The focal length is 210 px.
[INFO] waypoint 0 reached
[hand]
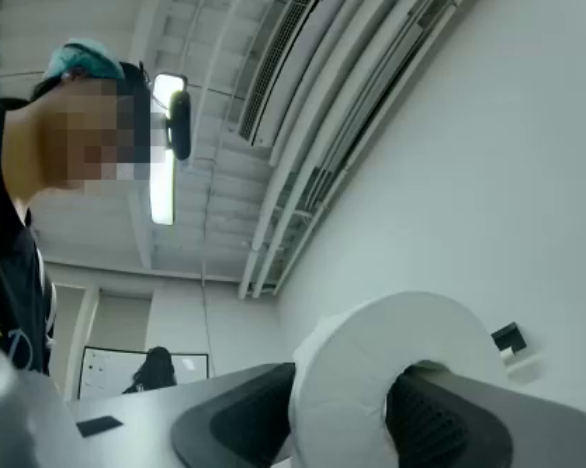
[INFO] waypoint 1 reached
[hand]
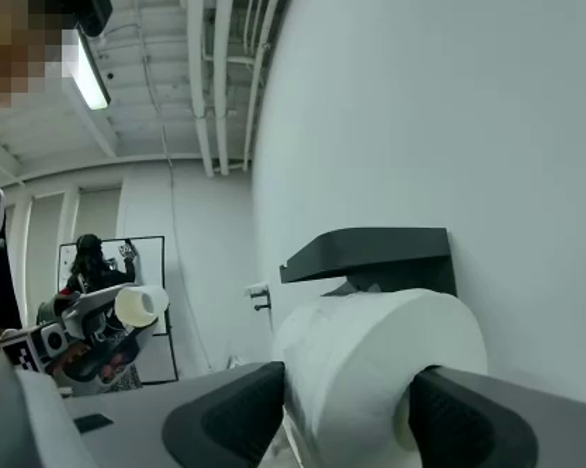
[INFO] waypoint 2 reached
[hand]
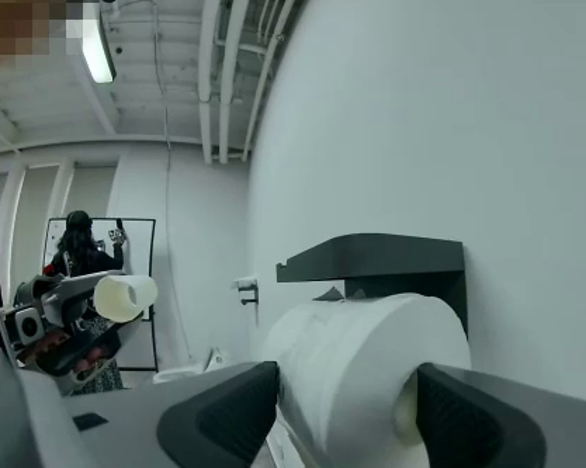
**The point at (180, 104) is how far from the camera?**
Looks like 7.7 ft.

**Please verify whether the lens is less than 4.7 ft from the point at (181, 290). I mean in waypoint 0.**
no

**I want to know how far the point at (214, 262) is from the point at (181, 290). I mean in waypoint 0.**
That's roughly 2.4 ft.

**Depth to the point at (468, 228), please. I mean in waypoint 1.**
Looks like 0.4 ft.

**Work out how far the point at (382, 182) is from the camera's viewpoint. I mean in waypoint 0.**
I'd say 4.3 ft.

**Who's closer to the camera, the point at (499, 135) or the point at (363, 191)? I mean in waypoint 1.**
The point at (499, 135) is in front.

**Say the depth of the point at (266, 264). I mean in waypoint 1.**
Depth: 4.6 ft.

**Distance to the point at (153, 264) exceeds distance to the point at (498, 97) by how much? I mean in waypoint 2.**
Close to 7.3 ft.

